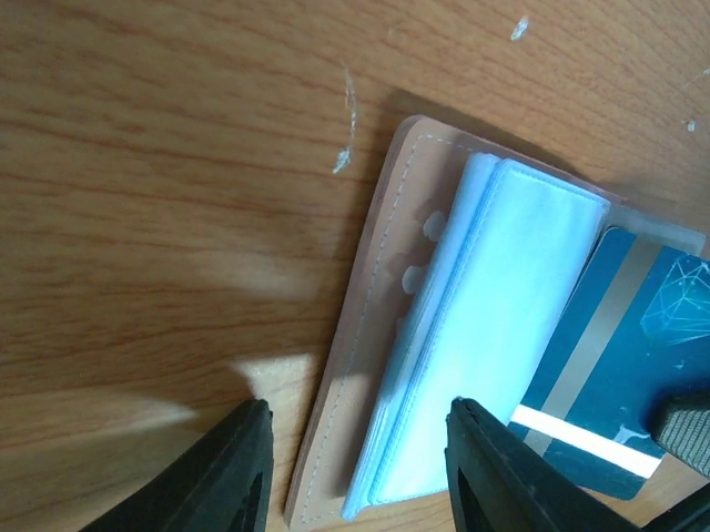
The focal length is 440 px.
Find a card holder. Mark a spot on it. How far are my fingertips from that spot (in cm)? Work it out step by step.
Where the fingertips would meet: pixel (357, 426), depth ≈ 9.5 cm
Card holder: pixel (516, 243), depth ≈ 10.9 cm
Ahead = object depth − fingertip depth = 10.9 − 9.5 = 1.4 cm
Right of the fingertips ≈ 4.0 cm
Down from the fingertips ≈ -4.1 cm
Total distance = √(ahead² + right² + down²) = √(1.4² + 4.0² + (-4.1)²) = 5.9 cm
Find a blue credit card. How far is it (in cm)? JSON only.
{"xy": [629, 343], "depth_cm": 13.2}
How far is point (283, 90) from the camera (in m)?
0.075
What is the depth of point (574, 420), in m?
0.141
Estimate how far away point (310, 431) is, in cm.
10.4
